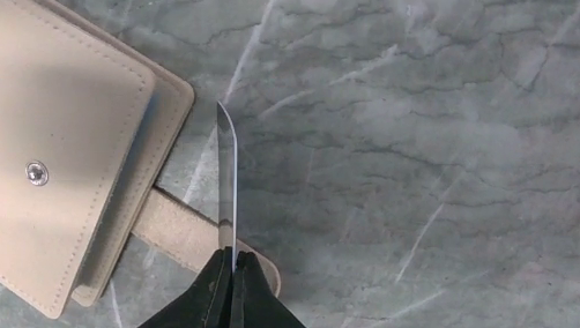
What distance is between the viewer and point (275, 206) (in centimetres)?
17.1

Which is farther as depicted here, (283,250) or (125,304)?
(125,304)

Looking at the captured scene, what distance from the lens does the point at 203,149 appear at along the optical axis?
0.559 feet

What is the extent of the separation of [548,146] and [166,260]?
134 mm

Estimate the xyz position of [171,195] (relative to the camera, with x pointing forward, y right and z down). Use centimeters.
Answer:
(18.0, -4.3, 1.2)

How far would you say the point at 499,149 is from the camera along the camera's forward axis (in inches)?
5.95

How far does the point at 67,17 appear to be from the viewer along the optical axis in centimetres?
15.6

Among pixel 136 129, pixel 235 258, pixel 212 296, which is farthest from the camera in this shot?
pixel 136 129

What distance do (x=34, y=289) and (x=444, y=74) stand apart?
160 millimetres

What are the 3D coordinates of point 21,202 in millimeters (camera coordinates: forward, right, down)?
(169, -95, 14)

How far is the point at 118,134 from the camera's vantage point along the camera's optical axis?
0.504 ft

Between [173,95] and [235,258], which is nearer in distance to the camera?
[235,258]

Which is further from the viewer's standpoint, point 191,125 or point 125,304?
point 125,304

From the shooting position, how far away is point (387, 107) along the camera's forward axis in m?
0.154

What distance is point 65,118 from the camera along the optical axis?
0.156 meters

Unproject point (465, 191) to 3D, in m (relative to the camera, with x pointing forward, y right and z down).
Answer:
(0.157, 0.053, 0.009)

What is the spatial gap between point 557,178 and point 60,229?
160 mm

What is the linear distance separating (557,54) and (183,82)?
0.109 metres

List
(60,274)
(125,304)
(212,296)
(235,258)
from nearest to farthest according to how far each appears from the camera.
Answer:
(212,296) → (235,258) → (60,274) → (125,304)

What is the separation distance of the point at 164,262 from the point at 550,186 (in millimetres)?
133

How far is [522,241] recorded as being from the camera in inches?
6.22

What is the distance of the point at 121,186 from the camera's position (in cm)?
17.4

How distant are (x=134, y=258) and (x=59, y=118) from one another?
63 mm
